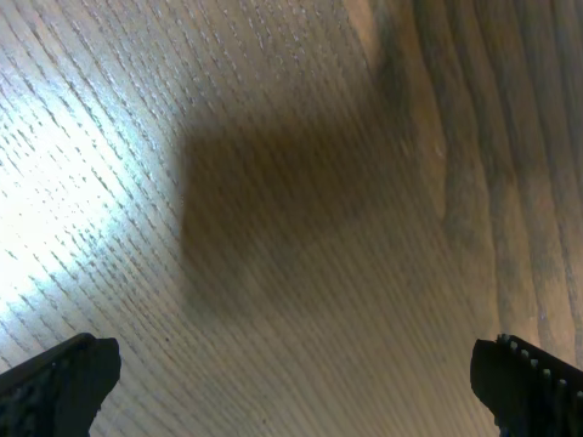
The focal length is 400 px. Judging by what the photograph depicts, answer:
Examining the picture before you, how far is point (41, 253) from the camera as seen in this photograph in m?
0.127

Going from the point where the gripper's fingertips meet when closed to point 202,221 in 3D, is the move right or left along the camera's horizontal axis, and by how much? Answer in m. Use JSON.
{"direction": "left", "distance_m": 0.030}

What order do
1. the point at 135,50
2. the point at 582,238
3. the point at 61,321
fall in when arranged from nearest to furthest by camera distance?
the point at 135,50
the point at 61,321
the point at 582,238

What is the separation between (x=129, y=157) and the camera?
0.396ft

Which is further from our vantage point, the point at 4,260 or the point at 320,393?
the point at 320,393

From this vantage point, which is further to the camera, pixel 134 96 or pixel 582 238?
pixel 582 238

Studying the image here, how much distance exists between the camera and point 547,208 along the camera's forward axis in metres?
0.150

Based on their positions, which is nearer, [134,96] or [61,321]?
[134,96]

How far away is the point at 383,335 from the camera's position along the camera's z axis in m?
0.158

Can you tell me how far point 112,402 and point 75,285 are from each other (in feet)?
0.167

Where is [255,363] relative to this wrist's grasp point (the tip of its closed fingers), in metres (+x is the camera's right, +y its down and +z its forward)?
(-0.015, 0.023, 0.058)

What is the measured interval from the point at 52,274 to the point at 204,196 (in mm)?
56

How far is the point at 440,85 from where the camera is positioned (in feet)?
0.418

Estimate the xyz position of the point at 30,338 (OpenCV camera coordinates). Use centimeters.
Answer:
(-9.0, 4.1, 13.6)

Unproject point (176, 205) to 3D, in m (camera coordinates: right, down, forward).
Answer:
(-0.037, -0.004, 0.128)

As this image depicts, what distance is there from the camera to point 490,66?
128 mm

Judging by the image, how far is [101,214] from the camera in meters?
0.125

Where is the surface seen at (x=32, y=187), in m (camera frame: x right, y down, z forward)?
(-0.078, -0.009, 0.120)

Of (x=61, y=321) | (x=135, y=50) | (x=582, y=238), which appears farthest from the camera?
(x=582, y=238)

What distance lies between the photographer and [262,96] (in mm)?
121

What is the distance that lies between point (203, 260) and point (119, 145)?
0.046m

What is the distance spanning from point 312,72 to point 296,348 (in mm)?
102

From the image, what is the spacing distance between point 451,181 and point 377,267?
0.041 metres

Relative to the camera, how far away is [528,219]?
0.492 ft

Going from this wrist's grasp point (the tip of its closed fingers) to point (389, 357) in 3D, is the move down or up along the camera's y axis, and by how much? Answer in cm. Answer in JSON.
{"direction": "down", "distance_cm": 2.4}

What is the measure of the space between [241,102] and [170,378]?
0.105 m

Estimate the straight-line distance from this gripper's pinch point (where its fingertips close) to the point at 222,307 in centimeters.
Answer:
5.4
